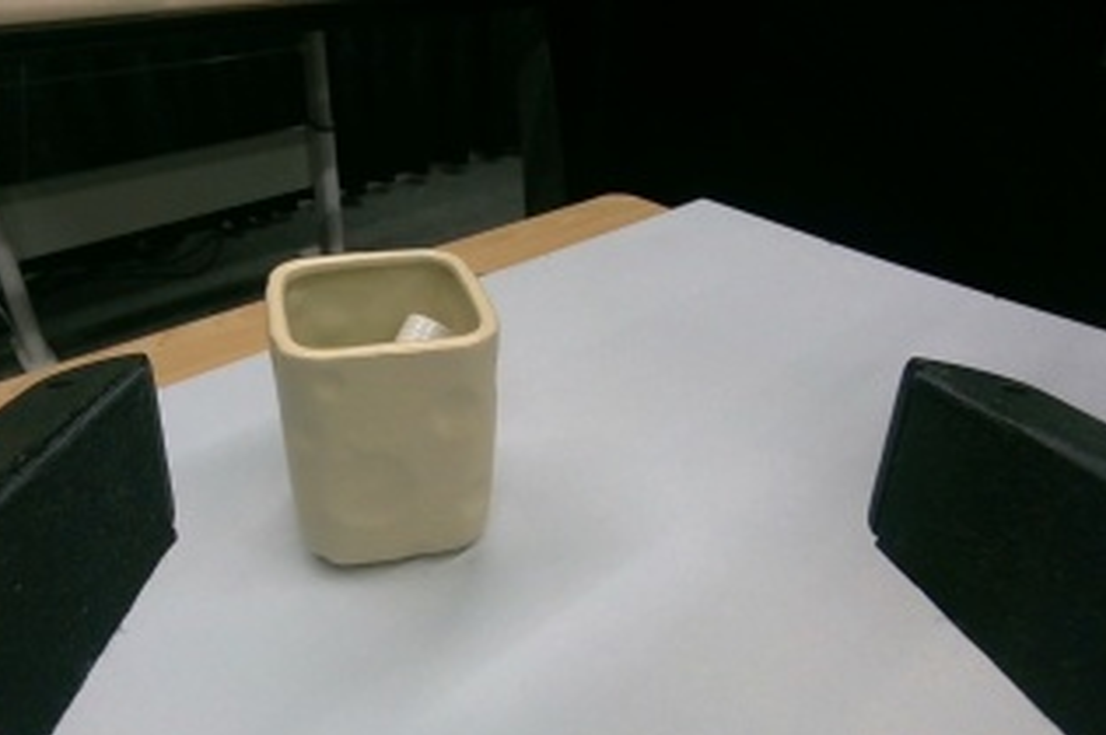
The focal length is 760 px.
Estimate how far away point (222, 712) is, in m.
0.270
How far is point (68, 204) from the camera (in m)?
1.601
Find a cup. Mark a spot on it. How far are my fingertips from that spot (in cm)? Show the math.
Where the fingertips would meet: at (499, 387), depth ≈ 10.8 cm
Cup: at (383, 407), depth ≈ 27.2 cm
Forward = object depth − fingertip depth = 27.2 − 10.8 = 16.4 cm
Right of the fingertips ≈ -3.4 cm
Down from the fingertips ≈ 0.0 cm
Distance = √(forward² + right² + down²) = √(16.4² + (-3.4)² + 0.0²) = 16.7 cm
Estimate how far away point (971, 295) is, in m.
0.533
